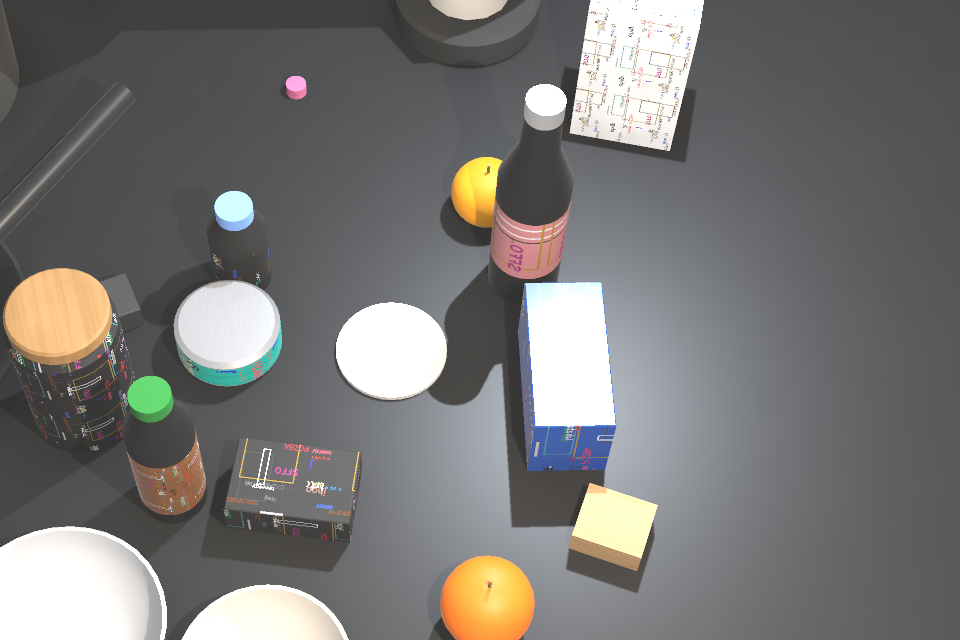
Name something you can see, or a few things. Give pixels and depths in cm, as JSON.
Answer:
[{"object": "jar", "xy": [69, 357], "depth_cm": 112.9}, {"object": "box", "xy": [635, 69], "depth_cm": 135.3}]

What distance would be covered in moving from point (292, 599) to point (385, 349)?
240 mm

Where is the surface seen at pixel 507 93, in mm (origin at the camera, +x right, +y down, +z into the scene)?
(25, -208, 1462)

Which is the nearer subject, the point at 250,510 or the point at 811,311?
the point at 250,510

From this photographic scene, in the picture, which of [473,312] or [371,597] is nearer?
[371,597]

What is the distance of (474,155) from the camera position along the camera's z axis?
1422mm

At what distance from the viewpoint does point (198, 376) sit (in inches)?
50.29

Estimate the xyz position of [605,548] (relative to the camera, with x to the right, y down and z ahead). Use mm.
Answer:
(95, 173, 1202)

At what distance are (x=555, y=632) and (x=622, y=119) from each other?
1.553 feet

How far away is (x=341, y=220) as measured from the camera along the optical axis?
137.7 cm

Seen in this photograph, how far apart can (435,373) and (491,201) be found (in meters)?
0.156

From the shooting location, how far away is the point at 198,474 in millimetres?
1185

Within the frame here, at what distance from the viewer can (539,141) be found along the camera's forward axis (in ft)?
3.864

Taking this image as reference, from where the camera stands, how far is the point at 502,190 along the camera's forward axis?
4.034 feet

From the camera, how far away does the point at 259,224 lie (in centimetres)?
127.6

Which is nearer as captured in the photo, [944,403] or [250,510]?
[250,510]

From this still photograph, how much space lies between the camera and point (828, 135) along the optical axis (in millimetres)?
1455

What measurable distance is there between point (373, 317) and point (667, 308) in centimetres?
24.8
